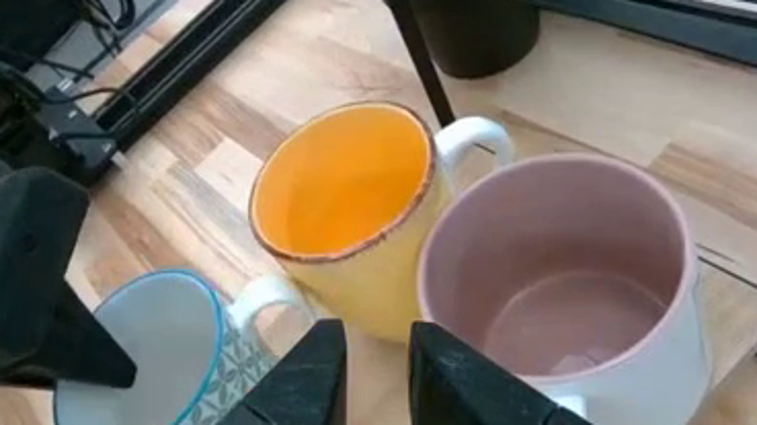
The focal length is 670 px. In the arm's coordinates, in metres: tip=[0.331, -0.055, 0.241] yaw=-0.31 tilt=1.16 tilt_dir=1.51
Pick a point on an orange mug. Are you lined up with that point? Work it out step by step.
Orange mug: pixel (349, 200)
Where the gripper would land if lowered straight down: below the image
Gap right in the image ≈ -0.067 m
Gap up in the image ≈ 0.179 m
Image right, in the arm's axes = (cos(yaw), sin(yaw)) = (cos(-0.31), sin(-0.31)) = (0.952, -0.305)
Image up, in the arm's axes = (-sin(yaw), cos(yaw)) = (0.305, 0.952)
Move = gap right × image right + gap up × image up = -0.067 × (0.952, -0.305) + 0.179 × (0.305, 0.952) = (-0.009, 0.191) m
Target = tip + move = (0.331, -0.055) + (-0.009, 0.191) = (0.322, 0.136) m
Distance to move = √((-0.009)² + 0.191²) = 0.191 m
Lined up (within 0.02 m)? 0.191 ≥ 0.02, so no
